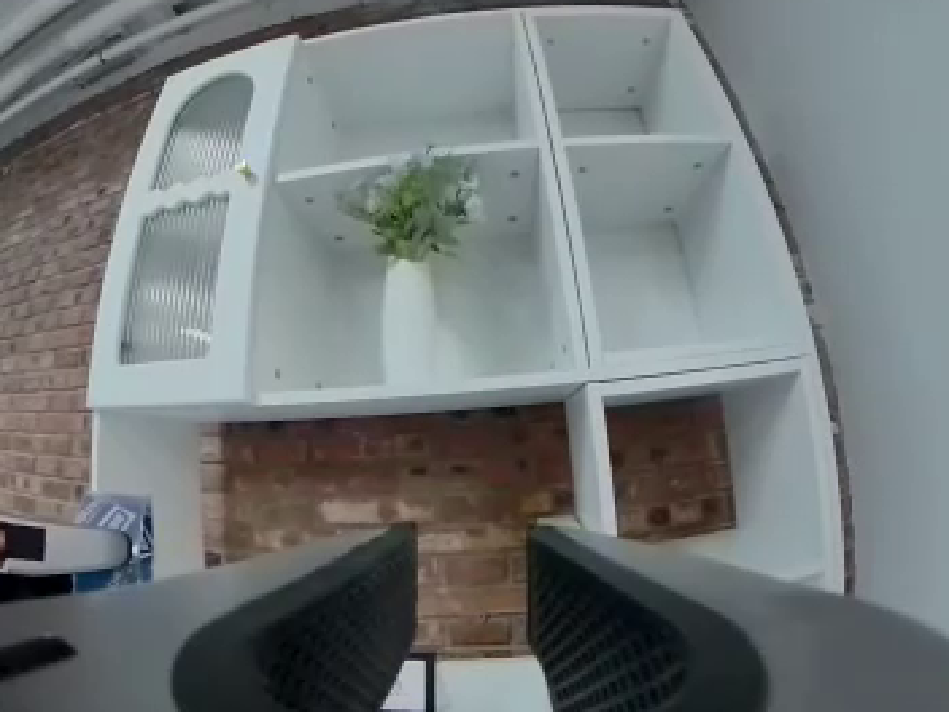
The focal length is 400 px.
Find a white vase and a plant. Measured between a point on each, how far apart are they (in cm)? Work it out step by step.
White vase: at (408, 292), depth ≈ 54.9 cm
Plant: at (416, 206), depth ≈ 52.3 cm
Gap in the image plane ≈ 11.4 cm
Depth gap = 54.9 - 52.3 = 2.6 cm
Total distance = sqrt(gap in the image plane^2 + depth gap^2) = sqrt(11.4^2 + 2.6^2) = 11.7 cm
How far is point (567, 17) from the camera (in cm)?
62.1
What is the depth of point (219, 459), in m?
0.774
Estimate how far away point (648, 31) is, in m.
0.640
